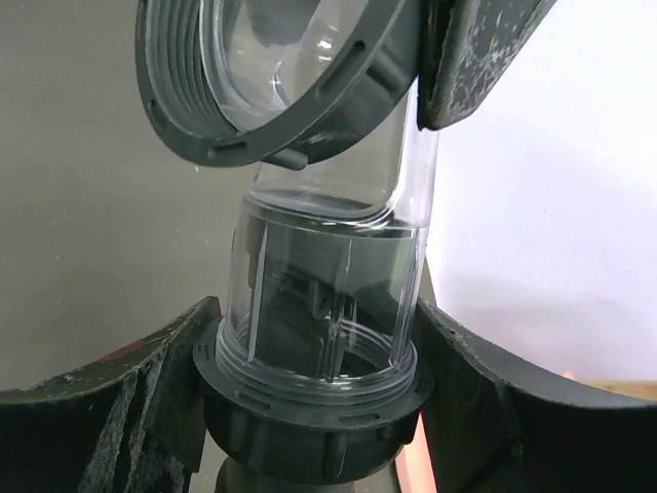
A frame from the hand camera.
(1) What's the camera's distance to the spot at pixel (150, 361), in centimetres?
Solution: It's roughly 8.6 centimetres from the lens.
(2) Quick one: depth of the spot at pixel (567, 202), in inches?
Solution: Around 22.5 inches.
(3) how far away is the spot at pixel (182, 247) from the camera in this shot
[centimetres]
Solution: I'd say 32.3 centimetres.
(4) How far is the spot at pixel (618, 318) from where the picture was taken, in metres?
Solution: Looks like 0.554 metres.
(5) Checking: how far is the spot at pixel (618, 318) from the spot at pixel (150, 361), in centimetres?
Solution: About 64.8 centimetres.
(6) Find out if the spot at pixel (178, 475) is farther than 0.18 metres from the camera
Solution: no
